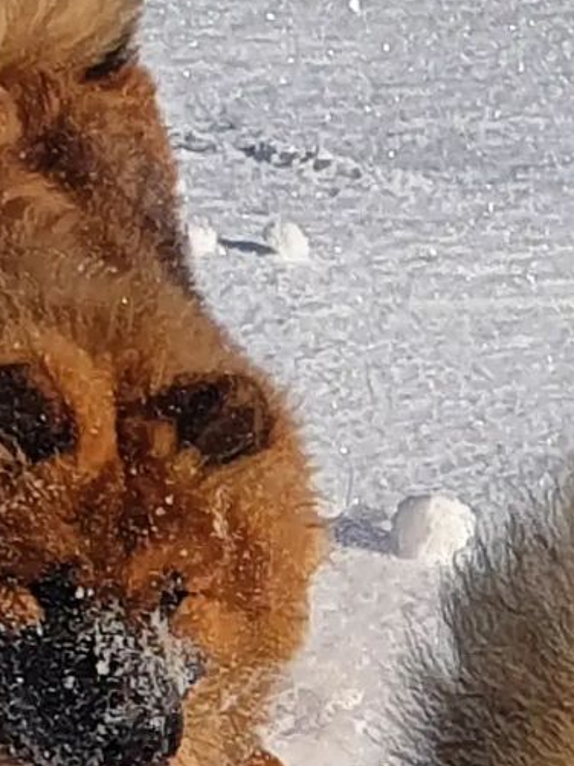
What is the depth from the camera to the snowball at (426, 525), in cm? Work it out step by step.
Edges: (389, 529), (474, 529)
Physical size parallel to the image plane ≈ 17.9 cm
Apparent size = 474 − 389 = 85 px
Focal length ≈ 2460 px
Distance = focal length × physical size ÷ apparent size = 2460 × 17.9 ÷ 85 = 518.0 cm
